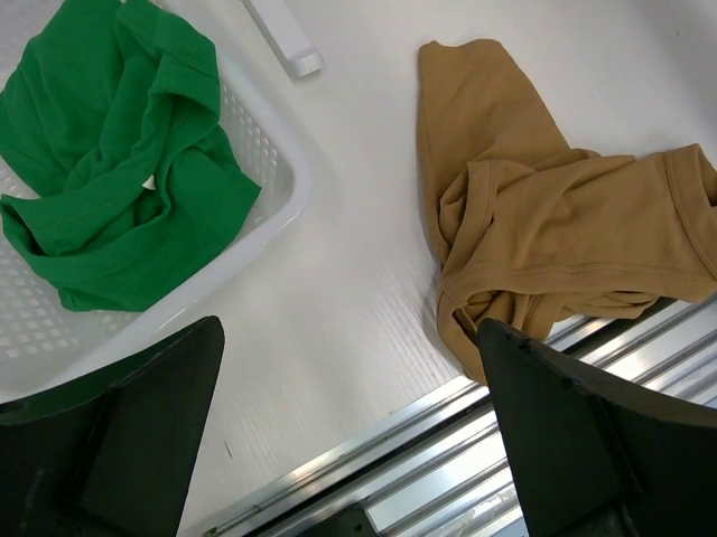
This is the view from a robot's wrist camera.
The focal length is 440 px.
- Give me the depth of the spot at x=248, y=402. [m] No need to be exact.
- about 0.37m
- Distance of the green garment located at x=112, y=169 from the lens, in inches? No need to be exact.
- about 14in
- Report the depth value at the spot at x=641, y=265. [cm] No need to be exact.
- about 36cm
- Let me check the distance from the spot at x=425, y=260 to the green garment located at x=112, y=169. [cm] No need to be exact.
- about 27cm
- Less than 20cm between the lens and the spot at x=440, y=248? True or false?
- false
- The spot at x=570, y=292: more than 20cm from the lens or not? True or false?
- true
